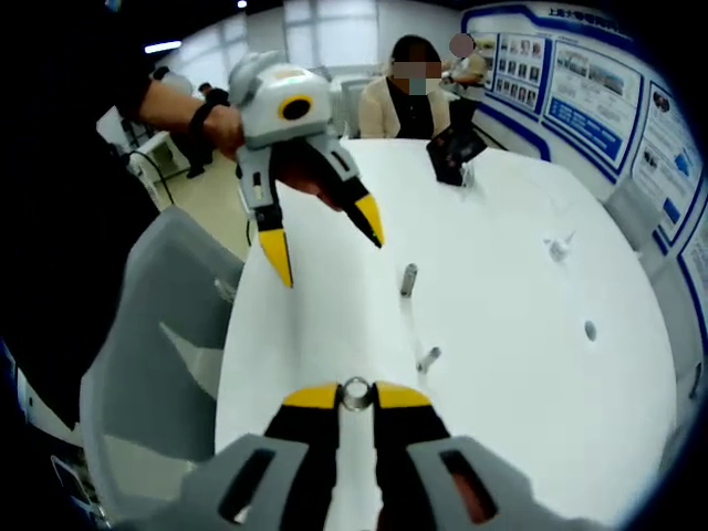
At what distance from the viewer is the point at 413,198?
1.457 ft

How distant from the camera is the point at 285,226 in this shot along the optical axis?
15.96 inches

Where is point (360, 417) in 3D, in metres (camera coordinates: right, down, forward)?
(0.002, 0.157, 0.219)

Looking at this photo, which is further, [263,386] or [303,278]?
[303,278]

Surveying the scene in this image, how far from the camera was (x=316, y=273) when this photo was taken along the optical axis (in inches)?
13.32

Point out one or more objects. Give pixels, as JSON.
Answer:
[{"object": "held spring", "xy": [354, 392]}]

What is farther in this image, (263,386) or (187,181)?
(187,181)

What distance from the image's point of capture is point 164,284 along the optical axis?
0.240 metres

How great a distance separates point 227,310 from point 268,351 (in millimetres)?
139

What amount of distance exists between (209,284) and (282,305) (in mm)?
135

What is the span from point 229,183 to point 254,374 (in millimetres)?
2484

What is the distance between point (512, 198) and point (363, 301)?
18.07 inches

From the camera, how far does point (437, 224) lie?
397 millimetres

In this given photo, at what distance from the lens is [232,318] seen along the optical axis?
0.968ft

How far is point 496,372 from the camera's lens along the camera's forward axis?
237mm

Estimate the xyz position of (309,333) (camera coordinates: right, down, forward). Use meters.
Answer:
(-0.061, 0.075, 0.282)

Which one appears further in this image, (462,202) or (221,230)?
(221,230)

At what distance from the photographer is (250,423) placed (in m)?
0.210
